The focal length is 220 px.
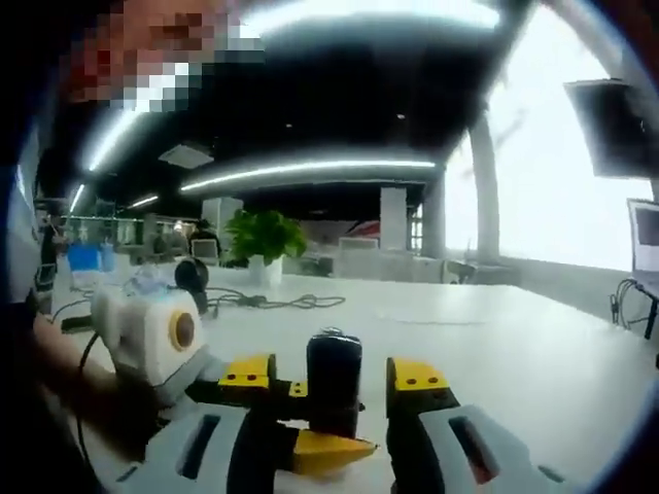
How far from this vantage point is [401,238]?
4837 millimetres

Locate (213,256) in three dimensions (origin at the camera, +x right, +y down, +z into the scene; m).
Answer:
(-1.846, 0.027, 2.823)

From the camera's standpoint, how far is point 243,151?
334.8 centimetres

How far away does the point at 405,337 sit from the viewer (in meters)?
0.405

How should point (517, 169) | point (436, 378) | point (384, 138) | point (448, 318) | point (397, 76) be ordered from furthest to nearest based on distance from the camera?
point (384, 138) > point (397, 76) > point (517, 169) > point (448, 318) > point (436, 378)

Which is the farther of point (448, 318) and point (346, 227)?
point (346, 227)

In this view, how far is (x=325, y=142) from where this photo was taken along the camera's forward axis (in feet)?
10.630

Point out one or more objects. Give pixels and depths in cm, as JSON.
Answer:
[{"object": "glossy black cap", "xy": [335, 371], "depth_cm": 9.6}]

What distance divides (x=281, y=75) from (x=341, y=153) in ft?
6.609

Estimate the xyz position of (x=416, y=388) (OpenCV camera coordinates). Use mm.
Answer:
(31, 53, 71)

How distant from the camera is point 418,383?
0.075 meters

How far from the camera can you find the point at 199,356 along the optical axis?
13.2cm

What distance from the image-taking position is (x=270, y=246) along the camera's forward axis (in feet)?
2.694

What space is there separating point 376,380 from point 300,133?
3437 millimetres

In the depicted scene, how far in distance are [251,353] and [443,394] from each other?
329 mm

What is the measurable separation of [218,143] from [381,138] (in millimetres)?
2714

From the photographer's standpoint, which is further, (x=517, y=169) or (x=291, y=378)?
(x=517, y=169)

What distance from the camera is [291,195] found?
5.040 meters
